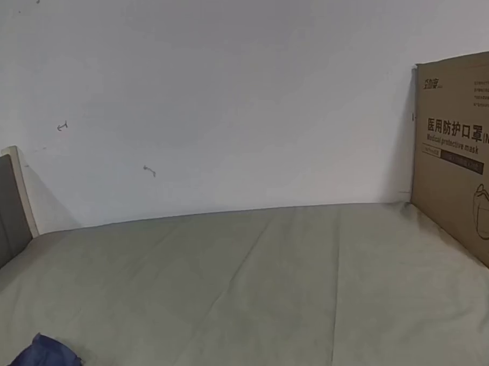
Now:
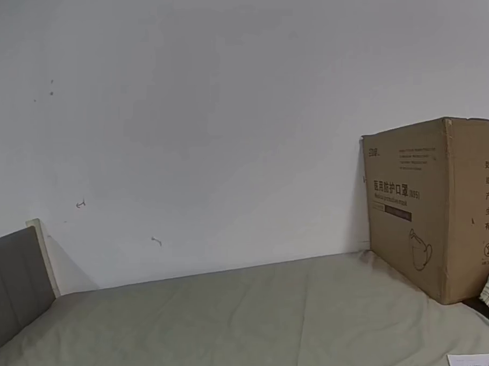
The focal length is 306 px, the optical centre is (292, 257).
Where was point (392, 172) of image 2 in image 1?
[460, 109]
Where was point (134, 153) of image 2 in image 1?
[128, 63]
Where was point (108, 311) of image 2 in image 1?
[82, 258]
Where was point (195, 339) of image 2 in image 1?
[181, 309]
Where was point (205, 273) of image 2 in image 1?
[207, 214]
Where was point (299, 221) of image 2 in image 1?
[329, 158]
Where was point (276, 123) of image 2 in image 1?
[311, 34]
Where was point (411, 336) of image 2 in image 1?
[487, 335]
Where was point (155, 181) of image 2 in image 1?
[151, 97]
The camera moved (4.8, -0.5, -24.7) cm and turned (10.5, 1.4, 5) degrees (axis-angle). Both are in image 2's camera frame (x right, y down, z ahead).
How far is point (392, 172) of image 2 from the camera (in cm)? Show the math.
Match in image 1: (460, 109)
Lens distortion: too large to triangulate
Depth: about 98.3 cm
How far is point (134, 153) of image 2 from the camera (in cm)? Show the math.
Match in image 1: (128, 63)
Lens distortion: too large to triangulate
Depth: about 110.3 cm
